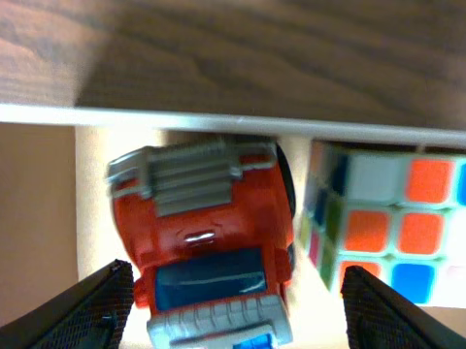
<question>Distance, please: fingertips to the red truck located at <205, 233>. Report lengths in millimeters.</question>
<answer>19 millimeters</answer>
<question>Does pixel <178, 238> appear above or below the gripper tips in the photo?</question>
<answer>above</answer>
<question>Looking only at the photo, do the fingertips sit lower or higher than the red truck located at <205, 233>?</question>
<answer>lower</answer>
